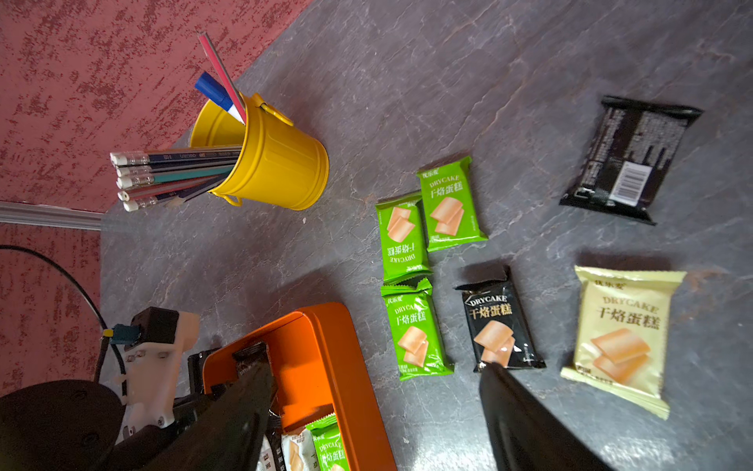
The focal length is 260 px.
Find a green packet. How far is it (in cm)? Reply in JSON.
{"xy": [419, 349], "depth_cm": 24.0}
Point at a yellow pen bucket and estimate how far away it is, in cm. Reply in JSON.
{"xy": [281, 170], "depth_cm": 27.1}
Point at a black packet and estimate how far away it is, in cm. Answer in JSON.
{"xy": [639, 134], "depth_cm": 18.1}
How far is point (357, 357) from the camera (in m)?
0.273
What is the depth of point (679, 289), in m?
0.175
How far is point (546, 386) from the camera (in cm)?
20.3
